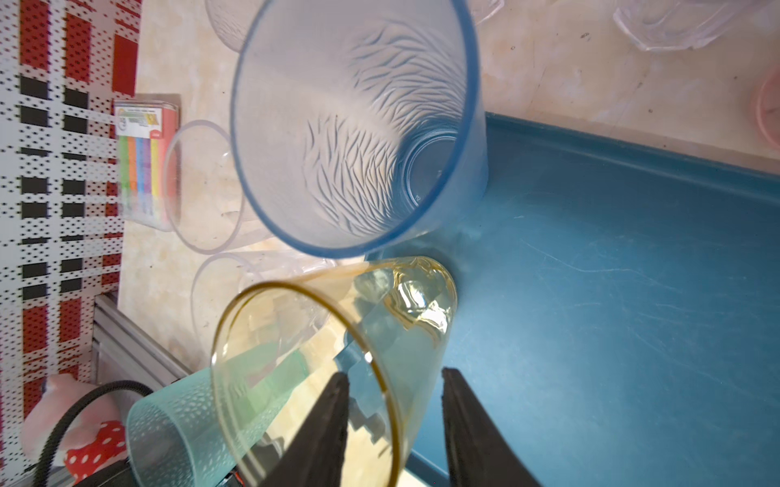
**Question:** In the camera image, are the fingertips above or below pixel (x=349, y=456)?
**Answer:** In the camera image, the fingertips are above pixel (x=349, y=456).

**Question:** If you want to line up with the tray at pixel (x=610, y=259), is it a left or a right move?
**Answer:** Right for the tray at pixel (x=610, y=259).

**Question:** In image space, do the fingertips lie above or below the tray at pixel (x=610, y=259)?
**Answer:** In the shot, the fingertips are below the tray at pixel (x=610, y=259).

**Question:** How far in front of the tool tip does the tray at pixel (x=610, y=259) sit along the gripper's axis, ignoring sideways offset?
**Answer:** Around 0.087 m to go.

